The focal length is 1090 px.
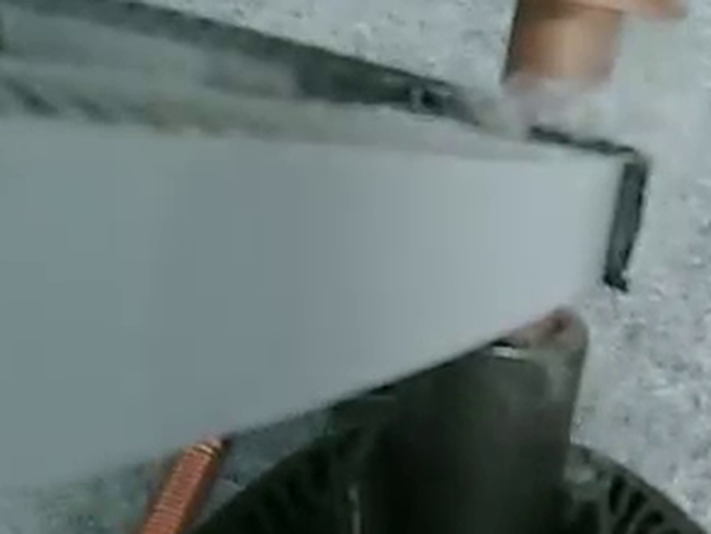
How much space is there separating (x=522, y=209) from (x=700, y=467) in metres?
0.195

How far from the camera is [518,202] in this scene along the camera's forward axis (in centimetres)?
8.7

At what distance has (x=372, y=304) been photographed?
0.251ft

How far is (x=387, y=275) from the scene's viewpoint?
7.7 cm

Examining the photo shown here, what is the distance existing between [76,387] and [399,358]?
0.081ft

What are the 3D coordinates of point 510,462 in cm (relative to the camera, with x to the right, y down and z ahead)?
(1.6, 2.0, 11.0)

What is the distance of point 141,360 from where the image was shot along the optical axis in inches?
2.55

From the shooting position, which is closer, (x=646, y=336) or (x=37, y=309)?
(x=37, y=309)

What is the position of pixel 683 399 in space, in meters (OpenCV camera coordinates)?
(0.084, 0.034, 0.275)

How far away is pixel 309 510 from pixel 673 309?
205 millimetres

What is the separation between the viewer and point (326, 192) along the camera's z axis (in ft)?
0.234

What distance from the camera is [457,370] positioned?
10.7cm

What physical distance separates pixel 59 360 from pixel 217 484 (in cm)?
19.9

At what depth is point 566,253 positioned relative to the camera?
0.094 meters

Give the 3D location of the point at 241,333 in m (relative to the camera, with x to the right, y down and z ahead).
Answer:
(-0.007, 0.004, 0.069)

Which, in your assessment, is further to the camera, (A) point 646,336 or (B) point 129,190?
(A) point 646,336

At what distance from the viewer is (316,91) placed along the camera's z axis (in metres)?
0.115

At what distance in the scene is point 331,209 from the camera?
0.072 m

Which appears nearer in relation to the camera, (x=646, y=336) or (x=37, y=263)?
(x=37, y=263)

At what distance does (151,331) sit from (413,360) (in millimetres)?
23
